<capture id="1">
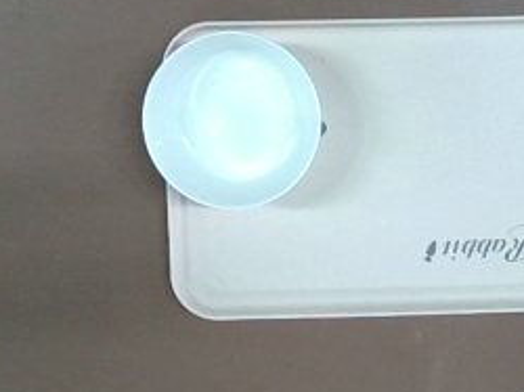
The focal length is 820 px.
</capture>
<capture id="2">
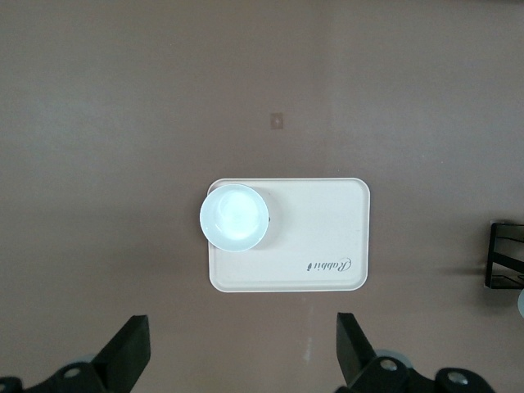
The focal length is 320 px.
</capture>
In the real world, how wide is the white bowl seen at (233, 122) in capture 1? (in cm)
The real-world width of the white bowl seen at (233, 122) in capture 1 is close to 12 centimetres.

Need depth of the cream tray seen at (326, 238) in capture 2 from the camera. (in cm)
Looking through the camera, the cream tray seen at (326, 238) in capture 2 is about 61 centimetres away.

